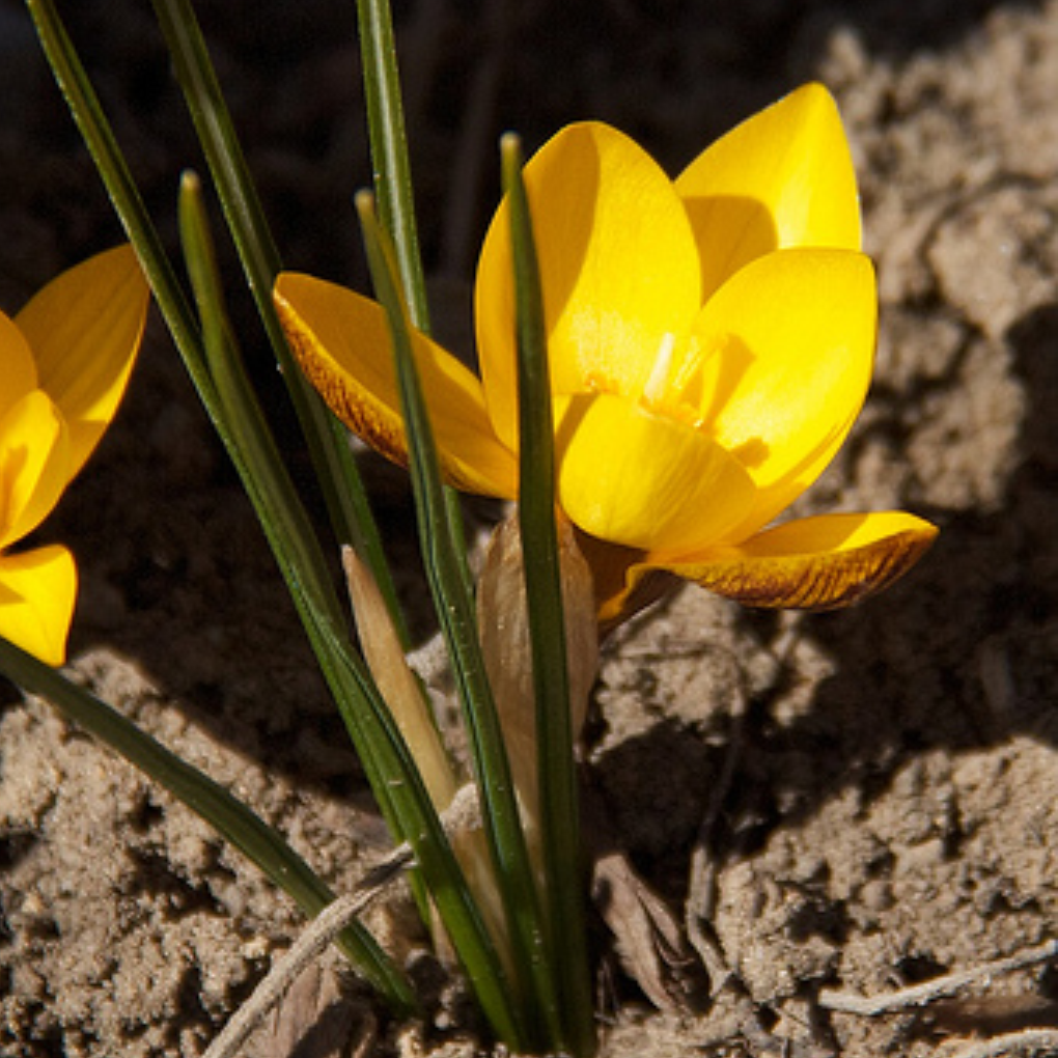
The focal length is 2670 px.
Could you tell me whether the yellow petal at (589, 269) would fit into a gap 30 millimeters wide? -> Yes
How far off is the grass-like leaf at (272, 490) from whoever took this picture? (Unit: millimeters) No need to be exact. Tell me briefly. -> The camera is 202 millimeters from the grass-like leaf at (272, 490).
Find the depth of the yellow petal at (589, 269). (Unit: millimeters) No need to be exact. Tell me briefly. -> About 212 millimeters.
